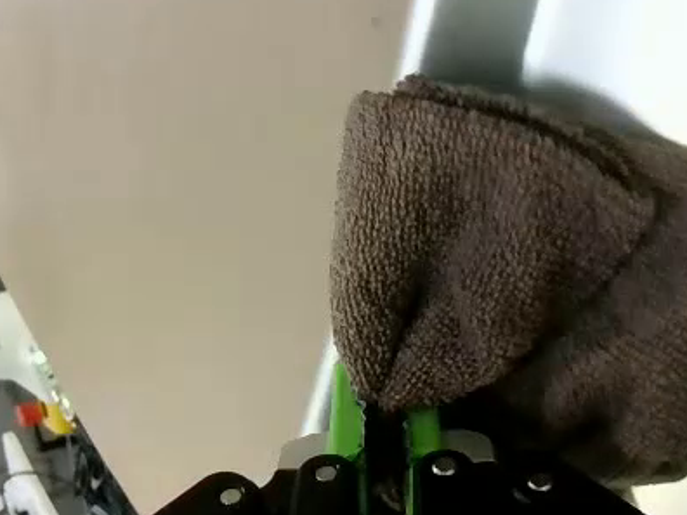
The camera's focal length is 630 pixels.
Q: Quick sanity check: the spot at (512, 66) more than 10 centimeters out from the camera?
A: Yes.
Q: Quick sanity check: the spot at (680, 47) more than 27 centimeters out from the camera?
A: No.
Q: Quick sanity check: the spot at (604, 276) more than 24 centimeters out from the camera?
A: No.
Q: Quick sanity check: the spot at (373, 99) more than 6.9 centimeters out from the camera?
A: Yes.
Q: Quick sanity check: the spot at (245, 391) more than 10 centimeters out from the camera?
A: Yes.
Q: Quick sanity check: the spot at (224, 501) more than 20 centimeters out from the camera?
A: No.
